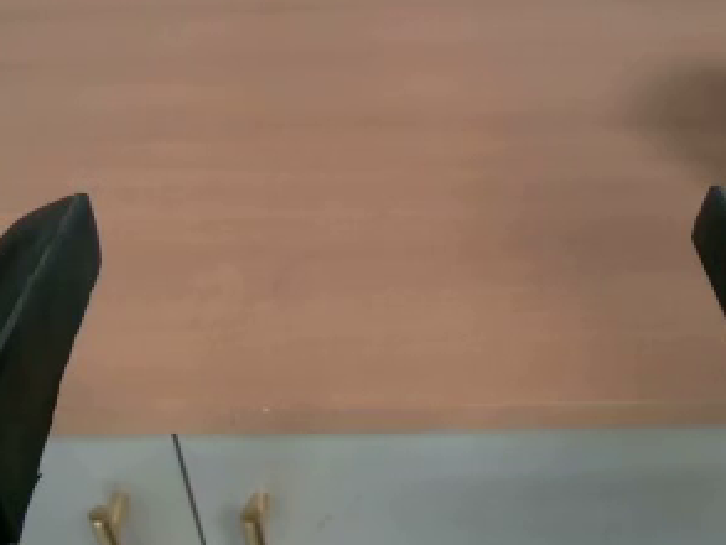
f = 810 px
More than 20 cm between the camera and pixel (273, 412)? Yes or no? yes
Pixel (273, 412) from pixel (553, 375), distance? ~13 cm
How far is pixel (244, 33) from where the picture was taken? ~69 cm
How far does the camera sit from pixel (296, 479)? ~41 cm
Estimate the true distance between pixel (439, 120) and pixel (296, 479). ~28 cm
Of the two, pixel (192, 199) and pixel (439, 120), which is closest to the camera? pixel (192, 199)
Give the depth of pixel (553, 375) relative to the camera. ~39 cm
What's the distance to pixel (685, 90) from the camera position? ~61 cm
